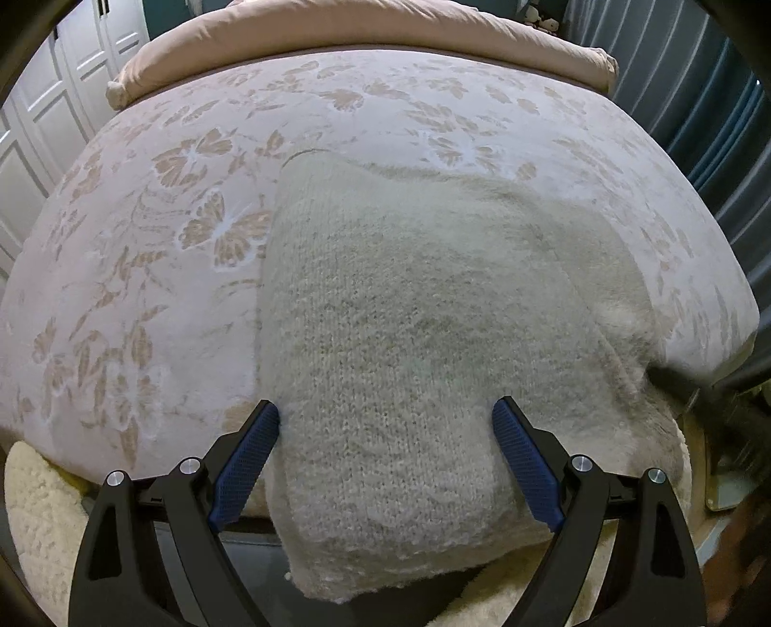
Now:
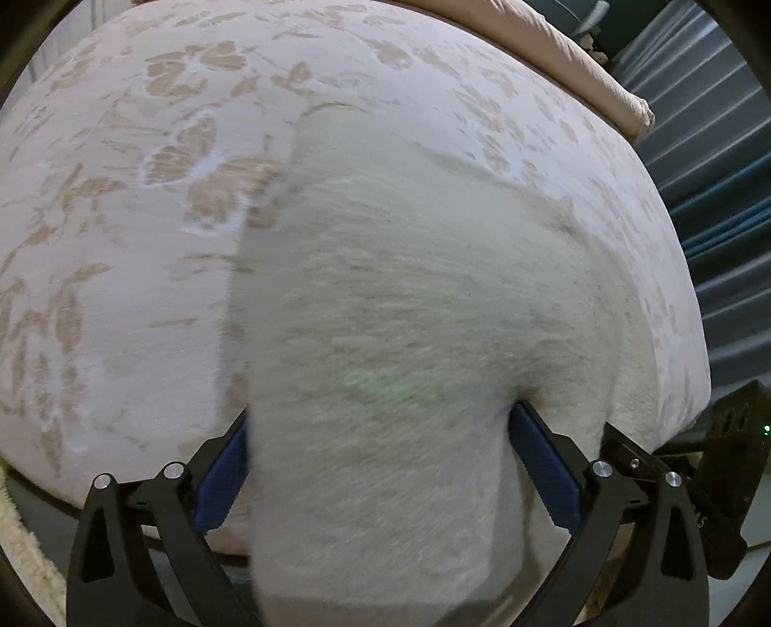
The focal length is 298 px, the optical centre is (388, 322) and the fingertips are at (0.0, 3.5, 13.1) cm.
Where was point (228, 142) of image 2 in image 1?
[234, 207]
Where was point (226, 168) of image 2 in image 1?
[237, 225]
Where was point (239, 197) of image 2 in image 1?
[250, 241]
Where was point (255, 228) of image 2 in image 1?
[263, 258]
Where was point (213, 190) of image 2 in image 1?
[231, 241]
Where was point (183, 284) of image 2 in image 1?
[221, 304]
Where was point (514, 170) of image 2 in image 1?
[468, 158]
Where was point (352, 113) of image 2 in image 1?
[315, 156]
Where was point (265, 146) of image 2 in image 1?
[261, 203]
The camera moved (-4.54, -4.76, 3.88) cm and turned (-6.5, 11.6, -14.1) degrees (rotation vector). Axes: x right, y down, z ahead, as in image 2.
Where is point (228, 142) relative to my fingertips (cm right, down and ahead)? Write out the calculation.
Match in image 1: (234, 207)
Lens distortion: too large to triangulate
Depth by eye ≈ 15.0 cm
Right of the camera ≈ -10.6 cm
Down from the camera ≈ -12.0 cm
Offset = (right, down, depth) − fingertips = (-10.6, -12.0, 15.0) − (0.0, 3.5, 13.1) = (-10.6, -15.5, 1.9) cm
Would the fingertips close on that exact spot? no
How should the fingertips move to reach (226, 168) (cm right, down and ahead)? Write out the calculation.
Match in image 1: (237, 225)
Lens distortion: significant, but it mostly cancels in the depth
Corrected for the turn = (237, 225) rotated by (6.5, -11.6, 14.1) degrees = (180, 121)
Parallax in y = 121 − 168 = -47 px
Pixels from centre = 121 − 322 = -201 px
Depth = (focal length × move down − pixels from centre × move ahead) / parallax = (298 × (-4.76) − (-201) × 3.88) / (-47) = (-1418.48 − (-779.88)) / (-47) = -638.6 / (-47) = 13.6 cm
Right of the camera ≈ -9.3 cm
Down from the camera ≈ -8.9 cm
Offset = (right, down, depth) − fingertips = (-9.3, -8.9, 13.6) − (0.0, 3.5, 13.1) = (-9.3, -12.4, 0.5) cm
Would the fingertips close on that exact spot? no
